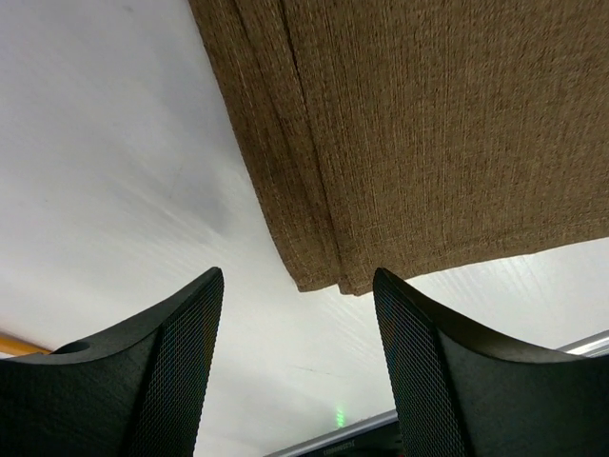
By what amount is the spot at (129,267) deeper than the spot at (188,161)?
3.3 cm
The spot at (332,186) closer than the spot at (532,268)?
Yes
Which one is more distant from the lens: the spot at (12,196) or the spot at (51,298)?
The spot at (51,298)
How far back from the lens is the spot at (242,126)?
12.9 cm
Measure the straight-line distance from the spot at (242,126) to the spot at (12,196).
9.4 cm
